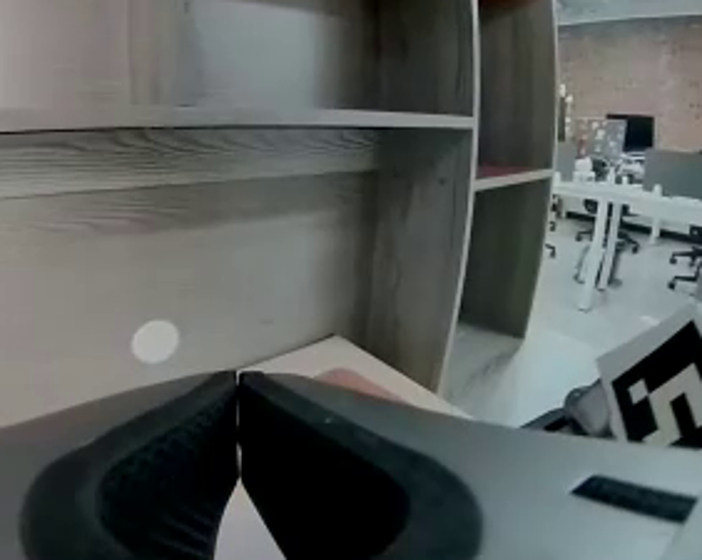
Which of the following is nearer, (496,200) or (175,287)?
(175,287)

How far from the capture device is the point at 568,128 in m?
2.499

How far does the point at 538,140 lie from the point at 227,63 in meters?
0.519

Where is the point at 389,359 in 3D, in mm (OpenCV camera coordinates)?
(57, 115, 569)

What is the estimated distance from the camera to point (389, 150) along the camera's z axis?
478 millimetres

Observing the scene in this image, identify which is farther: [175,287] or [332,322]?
[332,322]

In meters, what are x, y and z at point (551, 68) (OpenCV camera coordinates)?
(0.340, -0.315, 0.542)

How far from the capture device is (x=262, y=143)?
0.354 metres

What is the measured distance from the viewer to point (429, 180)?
45.1 cm

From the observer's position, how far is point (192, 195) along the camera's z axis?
324 millimetres

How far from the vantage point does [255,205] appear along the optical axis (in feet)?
1.238

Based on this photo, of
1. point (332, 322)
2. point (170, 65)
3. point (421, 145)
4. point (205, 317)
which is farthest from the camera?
point (332, 322)

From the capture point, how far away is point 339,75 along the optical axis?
40.4cm

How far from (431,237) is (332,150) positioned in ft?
0.527

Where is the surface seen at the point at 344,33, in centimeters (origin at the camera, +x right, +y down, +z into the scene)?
(0.7, -28.8, 39.2)

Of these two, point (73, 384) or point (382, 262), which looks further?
point (382, 262)

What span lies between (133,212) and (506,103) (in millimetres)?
609

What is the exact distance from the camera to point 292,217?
16.45 inches

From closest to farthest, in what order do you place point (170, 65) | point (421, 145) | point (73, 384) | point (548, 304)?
point (170, 65)
point (73, 384)
point (421, 145)
point (548, 304)

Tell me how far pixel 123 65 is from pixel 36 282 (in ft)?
0.683

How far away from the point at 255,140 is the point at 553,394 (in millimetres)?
569

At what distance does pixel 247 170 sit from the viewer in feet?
1.170

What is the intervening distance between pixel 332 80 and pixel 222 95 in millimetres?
146
